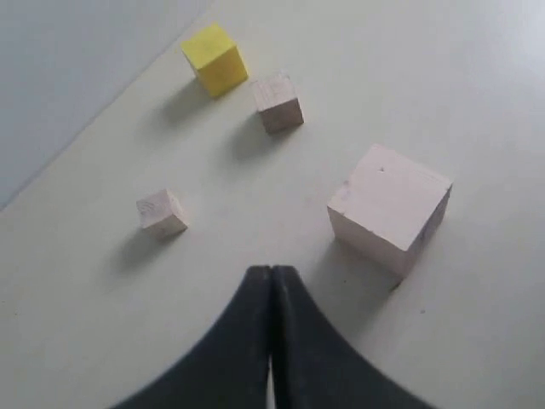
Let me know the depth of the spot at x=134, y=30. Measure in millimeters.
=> Somewhere near 606 mm.
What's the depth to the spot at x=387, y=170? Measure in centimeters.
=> About 38.6 cm from the camera.
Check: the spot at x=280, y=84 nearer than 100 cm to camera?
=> Yes.
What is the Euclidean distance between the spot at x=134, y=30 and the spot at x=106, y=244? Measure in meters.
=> It's about 0.309 m.
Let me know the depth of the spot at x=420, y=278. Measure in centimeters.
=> About 41.1 cm from the camera.
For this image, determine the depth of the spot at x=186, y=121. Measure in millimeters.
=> Close to 583 mm.
